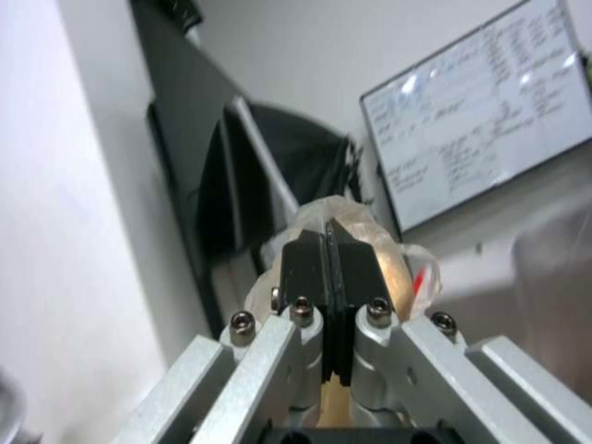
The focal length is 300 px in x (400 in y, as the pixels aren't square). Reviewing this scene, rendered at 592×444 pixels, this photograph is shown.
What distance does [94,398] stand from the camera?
2.659 ft

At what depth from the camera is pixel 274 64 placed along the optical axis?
2.528 meters

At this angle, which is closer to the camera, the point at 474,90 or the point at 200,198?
the point at 200,198

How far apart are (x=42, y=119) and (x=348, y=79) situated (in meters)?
2.065

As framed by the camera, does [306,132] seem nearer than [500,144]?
Yes

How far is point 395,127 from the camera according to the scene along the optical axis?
2260 mm

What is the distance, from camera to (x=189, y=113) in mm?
940

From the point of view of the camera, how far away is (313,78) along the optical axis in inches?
97.35

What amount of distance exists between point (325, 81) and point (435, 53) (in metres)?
0.824

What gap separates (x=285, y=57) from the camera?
250.7 cm

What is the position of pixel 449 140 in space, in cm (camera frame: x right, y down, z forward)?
(112.3, -44.9, 218.8)

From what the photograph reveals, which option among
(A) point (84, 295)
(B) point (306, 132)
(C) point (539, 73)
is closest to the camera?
(A) point (84, 295)

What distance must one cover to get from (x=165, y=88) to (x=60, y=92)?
10.31 inches

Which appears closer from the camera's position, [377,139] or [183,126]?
[183,126]

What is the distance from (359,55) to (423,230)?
118.0 centimetres

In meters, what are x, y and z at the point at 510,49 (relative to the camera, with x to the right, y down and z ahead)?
(1.500, -0.913, 2.079)

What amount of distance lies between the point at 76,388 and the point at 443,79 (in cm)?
242.9

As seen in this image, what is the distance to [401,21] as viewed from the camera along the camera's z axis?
232.3 cm

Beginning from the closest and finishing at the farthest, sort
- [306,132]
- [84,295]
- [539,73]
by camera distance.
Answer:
[84,295] < [306,132] < [539,73]

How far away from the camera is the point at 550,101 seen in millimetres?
2062

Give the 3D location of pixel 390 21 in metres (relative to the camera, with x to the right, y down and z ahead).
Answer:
(0.736, -1.186, 2.338)

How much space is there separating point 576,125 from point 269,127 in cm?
222.0

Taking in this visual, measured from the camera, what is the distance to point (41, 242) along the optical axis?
2.692ft
